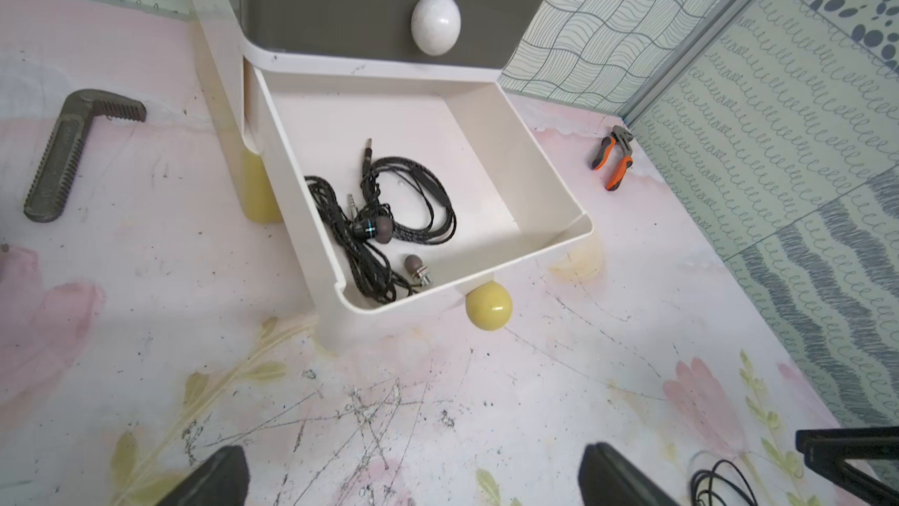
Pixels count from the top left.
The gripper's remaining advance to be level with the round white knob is 17 centimeters.
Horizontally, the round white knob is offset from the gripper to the right.
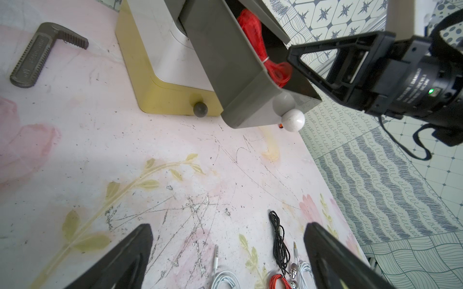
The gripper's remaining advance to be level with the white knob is 13 centimeters.
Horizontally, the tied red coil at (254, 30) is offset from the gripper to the right.
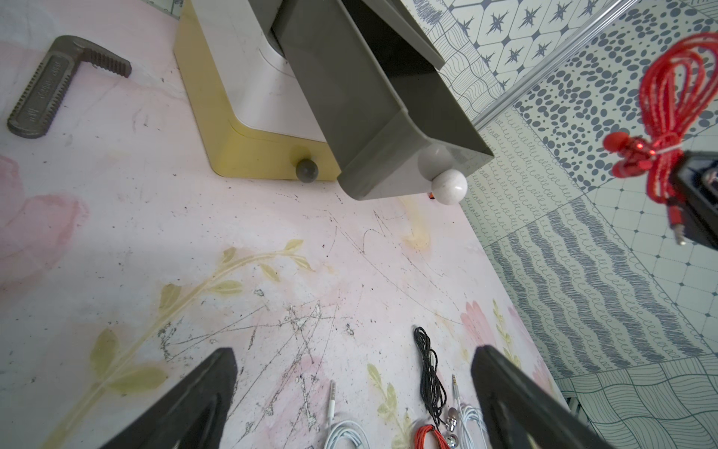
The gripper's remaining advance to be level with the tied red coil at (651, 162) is 8 centimeters.
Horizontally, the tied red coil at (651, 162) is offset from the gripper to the right.
